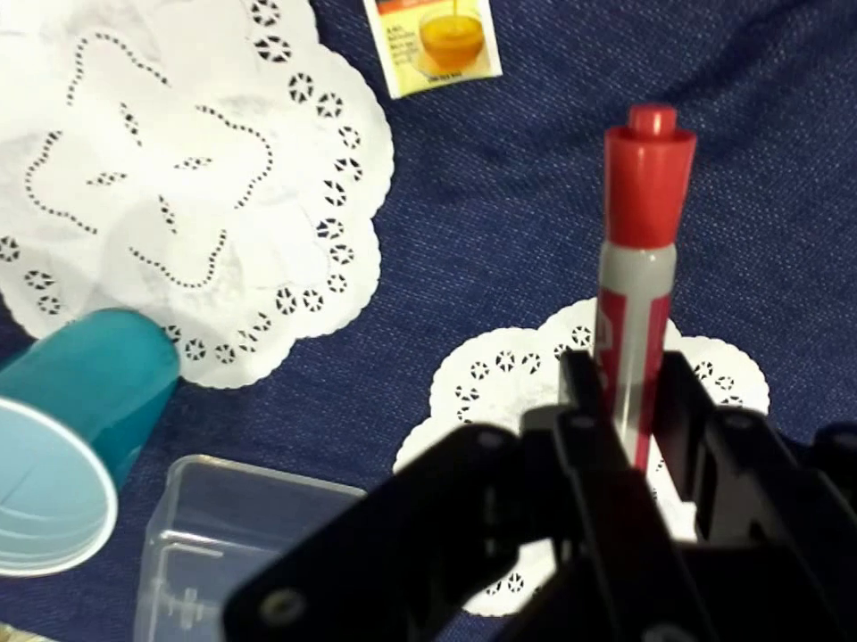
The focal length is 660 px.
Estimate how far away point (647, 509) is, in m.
0.095
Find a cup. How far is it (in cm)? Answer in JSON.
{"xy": [37, 435], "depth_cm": 28.0}
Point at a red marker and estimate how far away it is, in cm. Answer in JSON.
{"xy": [649, 148], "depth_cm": 13.0}
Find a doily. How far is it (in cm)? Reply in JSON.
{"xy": [161, 141], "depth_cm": 31.8}
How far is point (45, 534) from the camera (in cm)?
29.3
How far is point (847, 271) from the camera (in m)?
0.367
